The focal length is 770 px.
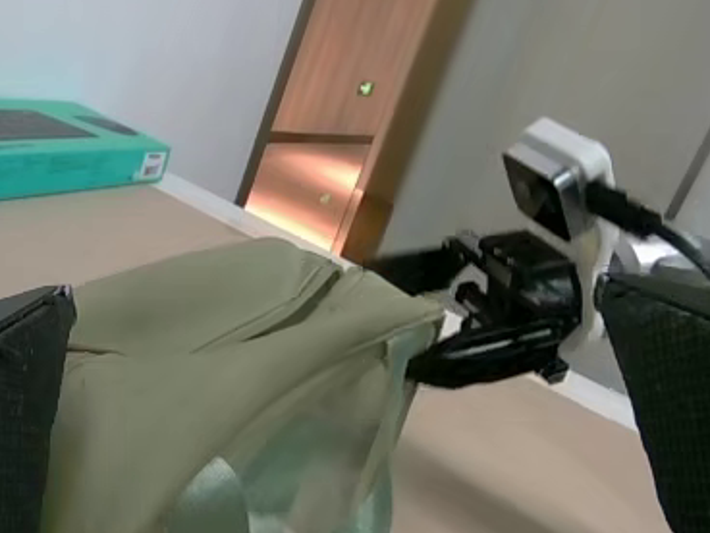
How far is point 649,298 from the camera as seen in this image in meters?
0.094

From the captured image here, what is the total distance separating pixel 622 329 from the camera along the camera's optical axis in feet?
0.328

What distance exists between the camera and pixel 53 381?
8.9 centimetres

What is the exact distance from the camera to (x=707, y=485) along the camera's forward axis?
0.080 meters

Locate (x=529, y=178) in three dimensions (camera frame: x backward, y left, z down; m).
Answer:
(-0.340, -0.075, -0.038)

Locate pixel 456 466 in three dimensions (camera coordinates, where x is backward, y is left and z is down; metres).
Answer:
(-0.506, -0.065, 0.129)

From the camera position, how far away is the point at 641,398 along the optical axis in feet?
0.309

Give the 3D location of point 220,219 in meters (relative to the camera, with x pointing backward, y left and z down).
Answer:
(-0.859, 0.151, -0.054)

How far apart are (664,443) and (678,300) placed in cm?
1.6

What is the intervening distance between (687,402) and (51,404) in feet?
0.232

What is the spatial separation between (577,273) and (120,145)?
59.7cm

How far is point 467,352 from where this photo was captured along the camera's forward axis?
322 mm

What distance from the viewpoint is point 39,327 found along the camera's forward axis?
0.086 m

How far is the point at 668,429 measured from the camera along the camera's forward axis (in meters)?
0.088

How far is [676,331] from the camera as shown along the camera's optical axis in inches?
3.44
